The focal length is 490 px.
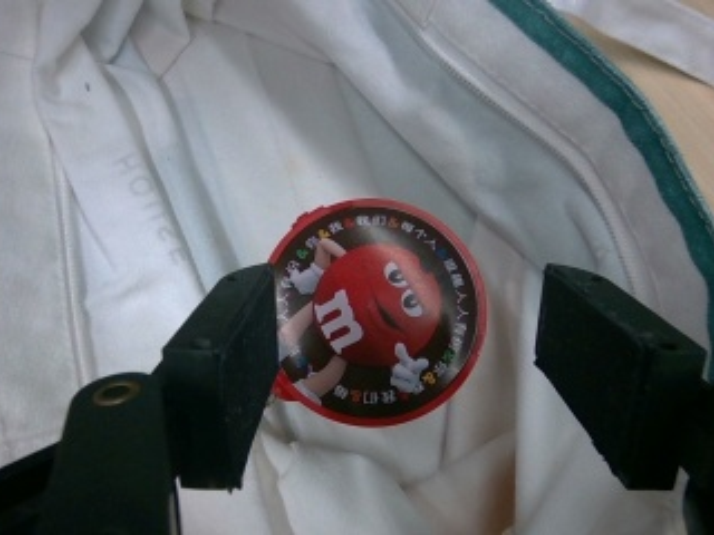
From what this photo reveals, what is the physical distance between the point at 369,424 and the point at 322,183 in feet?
0.408

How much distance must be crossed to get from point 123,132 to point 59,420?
0.116 m

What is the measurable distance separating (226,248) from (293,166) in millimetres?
49

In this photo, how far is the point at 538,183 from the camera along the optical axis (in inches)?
6.71

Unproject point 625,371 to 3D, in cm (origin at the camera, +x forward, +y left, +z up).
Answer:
(7.0, -4.0, -1.5)

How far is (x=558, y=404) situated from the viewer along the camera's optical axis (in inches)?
6.34

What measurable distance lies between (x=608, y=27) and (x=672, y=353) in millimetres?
239

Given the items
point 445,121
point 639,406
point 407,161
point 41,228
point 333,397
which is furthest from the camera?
point 407,161

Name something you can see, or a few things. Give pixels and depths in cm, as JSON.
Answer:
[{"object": "round red-lidded candy jar", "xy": [378, 313], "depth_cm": 13.1}]

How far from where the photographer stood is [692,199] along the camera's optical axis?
0.123 metres

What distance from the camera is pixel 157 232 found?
19.6cm

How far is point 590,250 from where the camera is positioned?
0.537 feet

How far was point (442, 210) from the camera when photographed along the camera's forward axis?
218 millimetres

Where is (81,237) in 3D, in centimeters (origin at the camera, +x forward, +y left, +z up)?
(19.8, 11.2, 1.2)

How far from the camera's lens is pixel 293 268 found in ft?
0.445

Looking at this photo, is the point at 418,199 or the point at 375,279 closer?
the point at 375,279

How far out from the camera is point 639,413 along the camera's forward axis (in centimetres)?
6.8

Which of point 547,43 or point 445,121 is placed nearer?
point 547,43
